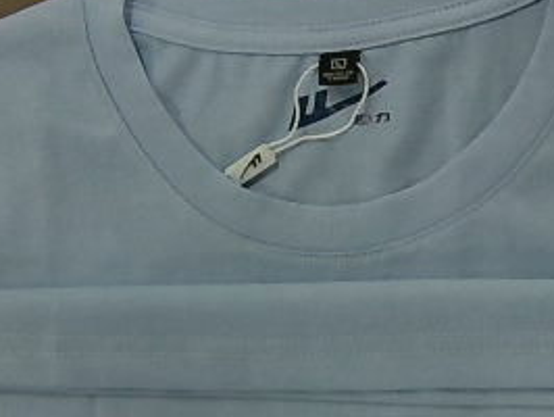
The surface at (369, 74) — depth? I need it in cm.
34.8
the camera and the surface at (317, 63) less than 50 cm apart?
yes
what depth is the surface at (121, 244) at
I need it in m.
0.374
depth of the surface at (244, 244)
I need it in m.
0.359
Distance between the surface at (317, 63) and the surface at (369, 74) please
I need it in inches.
0.8
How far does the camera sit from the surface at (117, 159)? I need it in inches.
14.8
